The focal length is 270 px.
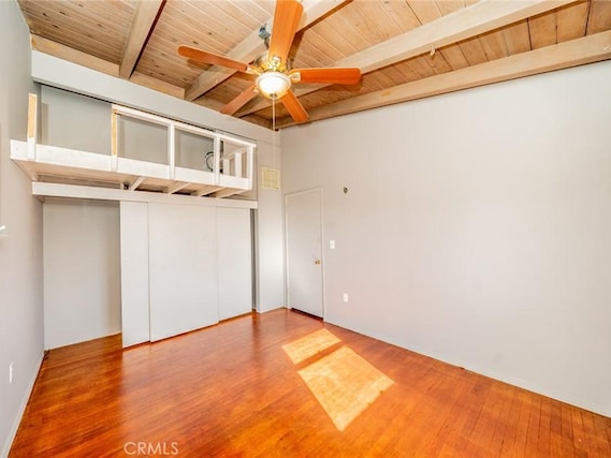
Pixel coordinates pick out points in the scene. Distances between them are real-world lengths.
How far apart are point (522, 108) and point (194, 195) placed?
3.92 meters

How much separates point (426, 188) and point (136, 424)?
3.47 meters

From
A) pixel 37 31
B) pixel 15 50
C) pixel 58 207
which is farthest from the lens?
pixel 58 207

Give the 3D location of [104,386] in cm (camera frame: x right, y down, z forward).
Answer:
(-187, 146, 244)

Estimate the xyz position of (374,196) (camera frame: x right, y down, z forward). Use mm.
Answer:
(883, -421, 3600)

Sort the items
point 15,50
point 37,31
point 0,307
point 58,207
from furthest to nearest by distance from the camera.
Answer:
point 58,207 → point 37,31 → point 15,50 → point 0,307

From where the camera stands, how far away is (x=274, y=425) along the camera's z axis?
2.04m

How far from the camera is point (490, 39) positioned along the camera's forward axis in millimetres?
2476

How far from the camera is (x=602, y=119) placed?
2.26 meters

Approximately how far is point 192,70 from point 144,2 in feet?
4.06

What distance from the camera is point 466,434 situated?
201 cm

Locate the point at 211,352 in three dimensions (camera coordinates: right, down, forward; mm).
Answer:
(-1130, 1461, 3175)

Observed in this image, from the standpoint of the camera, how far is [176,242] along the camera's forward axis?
12.0ft

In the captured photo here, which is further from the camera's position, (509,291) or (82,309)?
(82,309)

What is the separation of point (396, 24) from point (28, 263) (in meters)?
3.89

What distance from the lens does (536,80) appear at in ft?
8.34

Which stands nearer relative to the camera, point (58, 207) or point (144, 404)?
point (144, 404)

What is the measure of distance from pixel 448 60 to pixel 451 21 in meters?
0.59

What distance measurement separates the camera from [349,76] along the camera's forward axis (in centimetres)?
227

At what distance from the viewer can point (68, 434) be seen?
1.86 metres

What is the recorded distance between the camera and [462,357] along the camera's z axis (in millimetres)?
2935

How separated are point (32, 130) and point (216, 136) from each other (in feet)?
5.40
